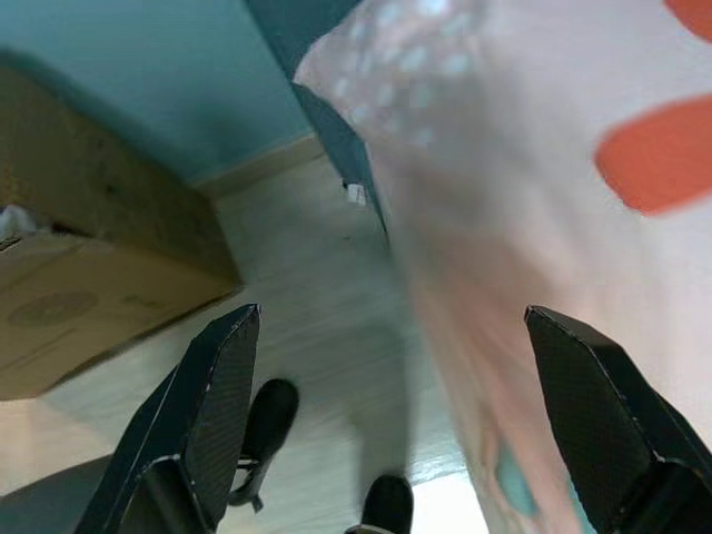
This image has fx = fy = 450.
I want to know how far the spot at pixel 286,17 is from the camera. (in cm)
38.9 cm
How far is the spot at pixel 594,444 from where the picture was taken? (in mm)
82 mm
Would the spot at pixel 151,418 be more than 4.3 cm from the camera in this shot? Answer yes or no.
yes
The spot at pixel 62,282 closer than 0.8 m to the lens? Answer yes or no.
yes
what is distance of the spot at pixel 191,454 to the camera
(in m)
0.069 m
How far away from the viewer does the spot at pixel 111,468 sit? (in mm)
65 mm
